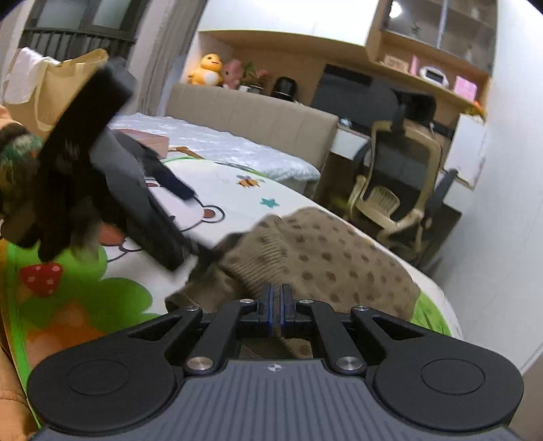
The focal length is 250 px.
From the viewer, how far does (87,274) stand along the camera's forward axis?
0.210 meters

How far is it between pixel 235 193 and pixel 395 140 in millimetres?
963

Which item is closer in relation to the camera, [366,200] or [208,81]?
[366,200]

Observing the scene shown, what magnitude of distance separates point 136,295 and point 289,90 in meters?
2.036

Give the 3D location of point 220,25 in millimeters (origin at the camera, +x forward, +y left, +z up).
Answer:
(1527, 454, 1670)

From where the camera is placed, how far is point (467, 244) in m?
0.976

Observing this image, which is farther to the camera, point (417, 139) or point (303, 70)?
point (303, 70)

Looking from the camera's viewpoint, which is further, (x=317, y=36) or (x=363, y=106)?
(x=363, y=106)

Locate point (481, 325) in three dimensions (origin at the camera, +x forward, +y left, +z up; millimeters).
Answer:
(565, -663, -311)

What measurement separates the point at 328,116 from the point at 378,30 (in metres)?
0.855

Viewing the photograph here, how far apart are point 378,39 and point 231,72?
130.4 cm

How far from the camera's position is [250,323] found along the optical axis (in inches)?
3.35

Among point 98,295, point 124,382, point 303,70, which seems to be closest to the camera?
point 124,382

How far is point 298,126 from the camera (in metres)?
1.430

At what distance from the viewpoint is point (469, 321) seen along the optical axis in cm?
65.8

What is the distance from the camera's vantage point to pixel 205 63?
1.776m

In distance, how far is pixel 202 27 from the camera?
159.2cm

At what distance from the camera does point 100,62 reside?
45.0 centimetres

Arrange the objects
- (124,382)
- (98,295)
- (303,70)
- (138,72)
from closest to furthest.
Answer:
1. (124,382)
2. (98,295)
3. (303,70)
4. (138,72)

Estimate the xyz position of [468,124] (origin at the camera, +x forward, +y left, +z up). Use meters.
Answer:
(1.113, -1.184, 0.646)

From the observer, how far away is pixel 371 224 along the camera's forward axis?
1214 millimetres

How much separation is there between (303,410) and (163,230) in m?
0.147

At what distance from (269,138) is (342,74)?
0.808 metres
